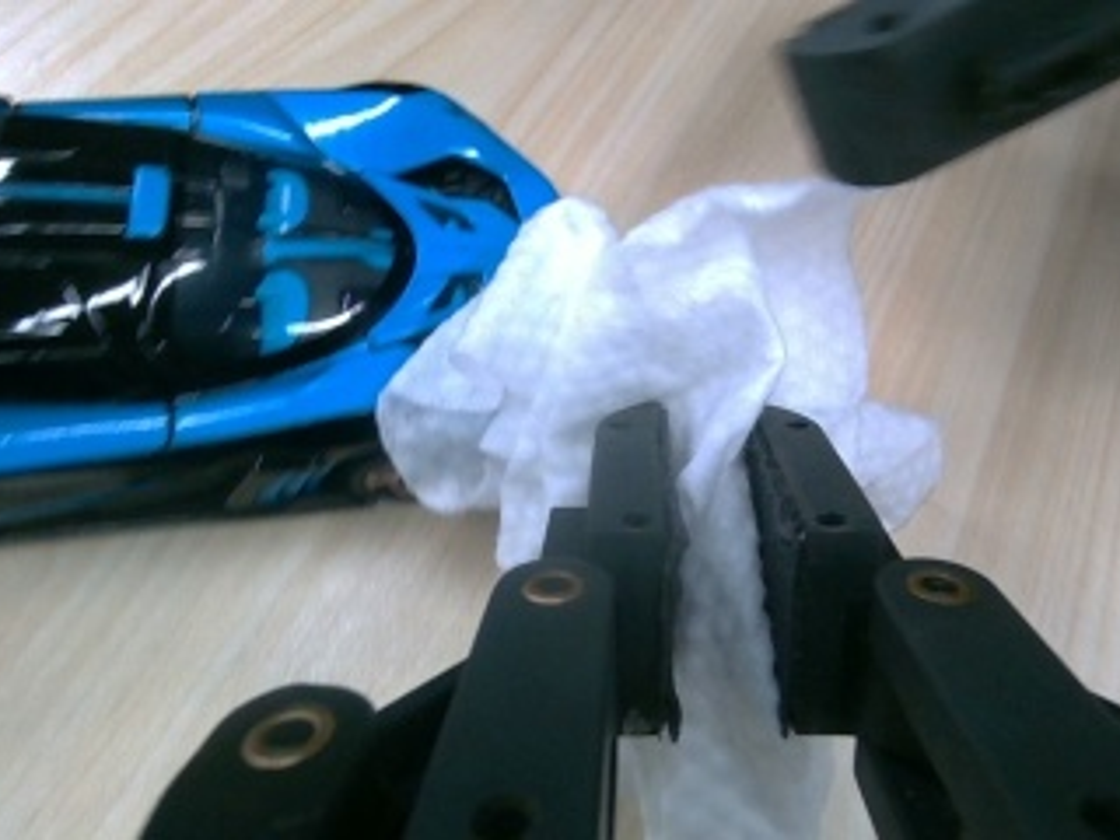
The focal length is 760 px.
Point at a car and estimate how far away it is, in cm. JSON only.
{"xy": [183, 264], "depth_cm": 9.9}
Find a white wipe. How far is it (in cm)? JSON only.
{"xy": [694, 313], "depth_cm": 8.0}
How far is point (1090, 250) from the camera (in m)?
0.175
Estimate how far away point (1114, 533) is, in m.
0.142
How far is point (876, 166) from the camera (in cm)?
9.1
